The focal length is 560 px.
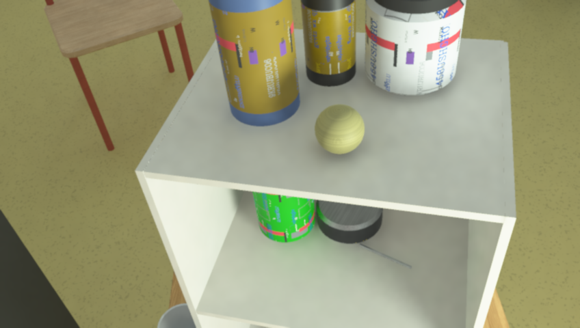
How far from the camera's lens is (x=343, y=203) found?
2.324ft

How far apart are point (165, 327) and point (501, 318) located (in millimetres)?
519

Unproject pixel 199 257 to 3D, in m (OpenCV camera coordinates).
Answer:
(-0.105, 0.109, 0.649)

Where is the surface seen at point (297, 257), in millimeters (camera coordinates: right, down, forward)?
(10, 117, 697)

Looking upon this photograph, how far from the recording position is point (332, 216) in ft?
2.28

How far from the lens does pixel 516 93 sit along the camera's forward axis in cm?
224.5

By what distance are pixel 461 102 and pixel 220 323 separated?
43.4cm

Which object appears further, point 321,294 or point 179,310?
point 179,310

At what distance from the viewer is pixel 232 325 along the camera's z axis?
801 mm

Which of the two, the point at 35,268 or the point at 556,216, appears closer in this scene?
the point at 35,268

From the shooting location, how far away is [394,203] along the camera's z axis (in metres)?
0.45

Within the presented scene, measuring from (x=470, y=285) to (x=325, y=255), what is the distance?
0.17 meters

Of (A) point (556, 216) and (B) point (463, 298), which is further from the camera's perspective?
(A) point (556, 216)

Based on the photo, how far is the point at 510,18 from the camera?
2.65m

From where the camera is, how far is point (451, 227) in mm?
711

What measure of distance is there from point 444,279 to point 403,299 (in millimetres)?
57

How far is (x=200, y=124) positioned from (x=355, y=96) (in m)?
0.15

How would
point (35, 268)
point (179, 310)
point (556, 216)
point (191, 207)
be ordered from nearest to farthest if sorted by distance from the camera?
point (191, 207), point (179, 310), point (35, 268), point (556, 216)

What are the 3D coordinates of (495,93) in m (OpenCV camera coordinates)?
(0.195, -0.067, 0.532)

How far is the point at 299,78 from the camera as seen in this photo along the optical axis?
0.58m

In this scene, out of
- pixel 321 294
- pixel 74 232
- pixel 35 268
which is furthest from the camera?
pixel 74 232

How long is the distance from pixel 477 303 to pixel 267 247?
276 millimetres

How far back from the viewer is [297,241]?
0.72 m
